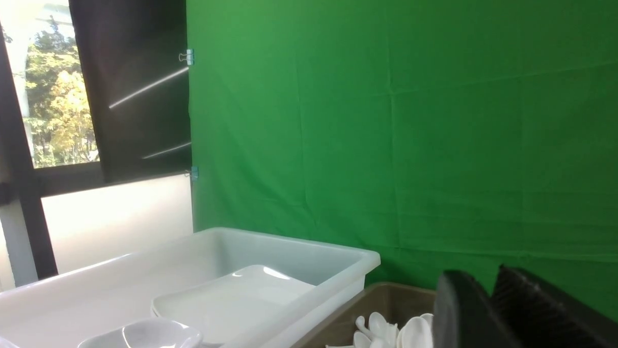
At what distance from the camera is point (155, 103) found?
6.835 ft

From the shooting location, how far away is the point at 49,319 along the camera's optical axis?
0.667m

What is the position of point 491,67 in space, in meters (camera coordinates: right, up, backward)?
(0.260, 0.152, -0.662)

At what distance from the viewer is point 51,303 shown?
2.196ft

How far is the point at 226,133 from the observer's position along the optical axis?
0.981 meters

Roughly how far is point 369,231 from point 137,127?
158.2 cm

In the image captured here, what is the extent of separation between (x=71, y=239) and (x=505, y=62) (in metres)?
1.878

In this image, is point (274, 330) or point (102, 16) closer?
point (274, 330)

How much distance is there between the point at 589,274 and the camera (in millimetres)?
622

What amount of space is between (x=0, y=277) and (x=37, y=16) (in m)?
1.038

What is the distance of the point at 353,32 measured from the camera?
2.564 feet

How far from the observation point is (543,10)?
0.616 m

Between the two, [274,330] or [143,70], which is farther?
[143,70]

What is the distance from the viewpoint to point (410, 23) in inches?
28.44

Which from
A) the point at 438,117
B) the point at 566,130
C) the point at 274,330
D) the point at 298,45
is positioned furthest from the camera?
the point at 298,45

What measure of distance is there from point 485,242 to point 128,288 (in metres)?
0.583

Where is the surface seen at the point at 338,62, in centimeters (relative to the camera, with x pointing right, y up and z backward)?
(5.1, 19.3, -80.4)

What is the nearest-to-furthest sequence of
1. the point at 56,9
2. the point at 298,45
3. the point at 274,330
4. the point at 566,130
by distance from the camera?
the point at 274,330 < the point at 566,130 < the point at 298,45 < the point at 56,9

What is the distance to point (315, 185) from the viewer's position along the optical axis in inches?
34.06

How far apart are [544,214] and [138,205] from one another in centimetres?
195.8

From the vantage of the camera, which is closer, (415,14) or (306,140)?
(415,14)

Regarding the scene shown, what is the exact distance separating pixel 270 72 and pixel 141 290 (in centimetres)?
46.2

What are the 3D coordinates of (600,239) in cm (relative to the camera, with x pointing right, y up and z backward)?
(38.6, -8.7, -61.0)
